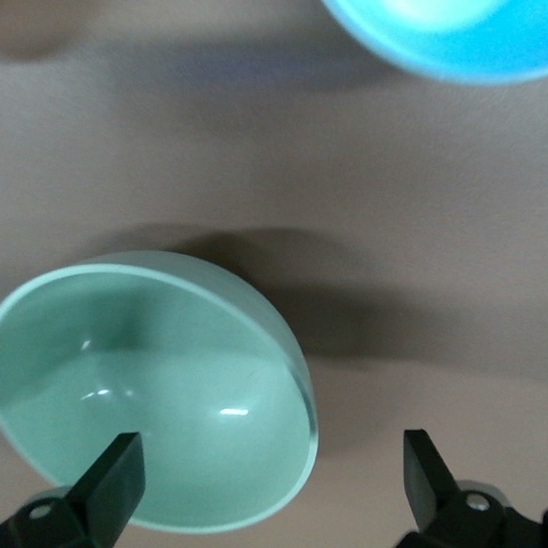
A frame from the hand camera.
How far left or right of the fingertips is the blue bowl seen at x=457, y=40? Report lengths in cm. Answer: 5.7 cm to the right
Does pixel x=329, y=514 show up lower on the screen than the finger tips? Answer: yes
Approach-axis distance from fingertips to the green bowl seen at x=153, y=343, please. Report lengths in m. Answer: ~0.060 m
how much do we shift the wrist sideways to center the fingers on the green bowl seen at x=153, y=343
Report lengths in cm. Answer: 6.4 cm to the left
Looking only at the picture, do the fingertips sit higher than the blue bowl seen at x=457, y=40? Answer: no
